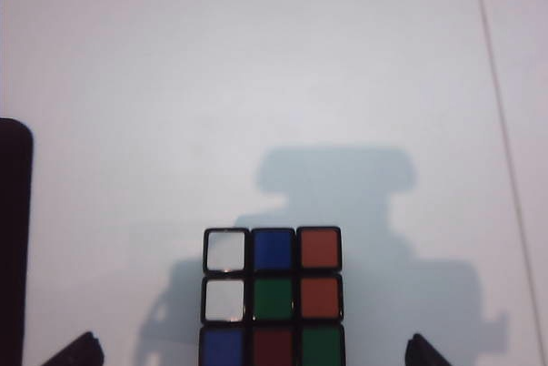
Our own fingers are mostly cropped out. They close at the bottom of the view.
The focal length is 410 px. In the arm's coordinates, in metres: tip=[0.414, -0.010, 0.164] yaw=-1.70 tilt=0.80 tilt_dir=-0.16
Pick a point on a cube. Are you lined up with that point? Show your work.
Cube: at (221, 358)
Going straight down, the gripper lands at: (267, 326)
Gap right in the picture ~ -0.018 m
Gap up in the picture ~ -0.012 m
Picture right, in the arm's axes = (cos(yaw), sin(yaw)) = (cos(-1.70), sin(-1.70)) = (-0.129, -0.992)
Picture up, in the arm's axes = (-sin(yaw), cos(yaw)) = (0.992, -0.129)
Move = gap right * picture right + gap up * picture up = -0.018 * (-0.129, -0.992) + (-0.012) * (0.992, -0.129) = (-0.010, 0.019) m
Target = tip + move = (0.414, -0.010) + (-0.010, 0.019) = (0.404, 0.009) m
Length of the move = sqrt((-0.010)**2 + 0.019**2) = 0.021 m
Lined up (within 0.02 m)? 0.021 >= 0.02, so no
